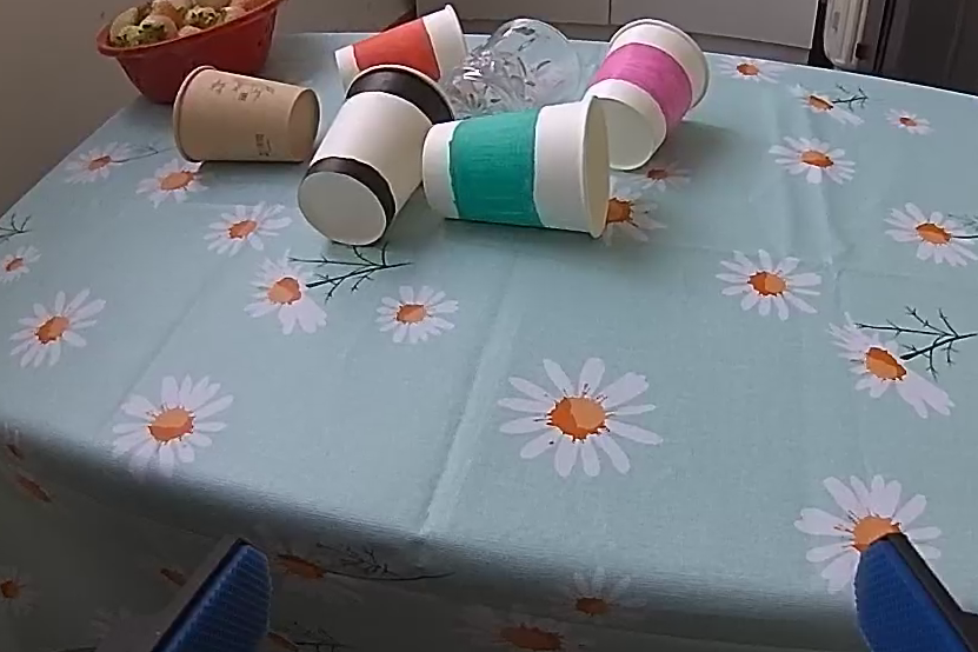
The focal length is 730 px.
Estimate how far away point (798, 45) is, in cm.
159.8
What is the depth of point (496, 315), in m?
0.350
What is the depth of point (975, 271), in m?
0.376
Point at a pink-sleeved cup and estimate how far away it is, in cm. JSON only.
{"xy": [649, 75], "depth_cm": 42.4}
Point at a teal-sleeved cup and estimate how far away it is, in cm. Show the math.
Pixel: (511, 166)
Edge pixels: (516, 112), (516, 225)
Span in pixels = 225 - 112 = 113 px
Actual span ≈ 6.0 cm
Depth = focal length * actual span / span in pixels = 730 * 6.0 / 113 = 38.8 cm
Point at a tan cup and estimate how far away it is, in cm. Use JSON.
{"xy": [244, 118], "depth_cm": 42.8}
